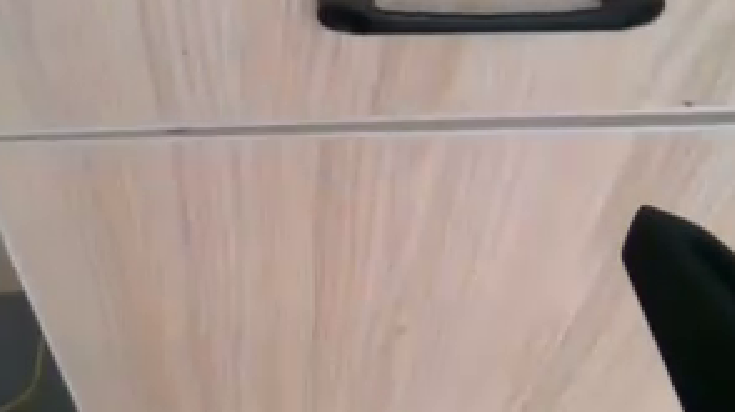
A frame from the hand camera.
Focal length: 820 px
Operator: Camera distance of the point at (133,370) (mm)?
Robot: 481 millimetres
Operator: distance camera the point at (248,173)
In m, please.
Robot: 0.358 metres
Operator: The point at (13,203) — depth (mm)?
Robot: 366 millimetres
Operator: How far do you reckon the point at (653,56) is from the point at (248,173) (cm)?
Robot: 16.8 centimetres
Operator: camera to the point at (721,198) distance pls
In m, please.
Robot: 0.401 metres
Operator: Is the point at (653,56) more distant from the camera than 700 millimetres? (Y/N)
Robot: N
